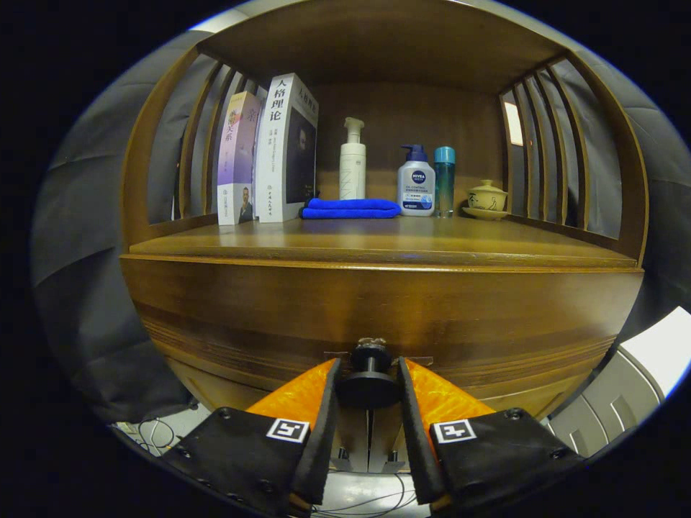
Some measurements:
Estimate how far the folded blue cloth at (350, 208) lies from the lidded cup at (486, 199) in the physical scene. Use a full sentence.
Measured point to point, the lidded cup at (486, 199) and the folded blue cloth at (350, 208) are 236 mm apart.

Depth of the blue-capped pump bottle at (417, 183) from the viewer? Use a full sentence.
The distance from the camera to the blue-capped pump bottle at (417, 183) is 343 mm.

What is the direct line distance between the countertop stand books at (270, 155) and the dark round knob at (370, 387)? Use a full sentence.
A string stretched from the countertop stand books at (270, 155) to the dark round knob at (370, 387) would measure 302 mm.

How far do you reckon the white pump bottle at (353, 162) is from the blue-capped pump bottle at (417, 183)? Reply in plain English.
Straight-line distance, the white pump bottle at (353, 162) to the blue-capped pump bottle at (417, 183): 110 mm.

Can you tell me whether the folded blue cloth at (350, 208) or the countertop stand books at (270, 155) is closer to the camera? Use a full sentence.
Out of the folded blue cloth at (350, 208) and the countertop stand books at (270, 155), closest to the camera is the countertop stand books.

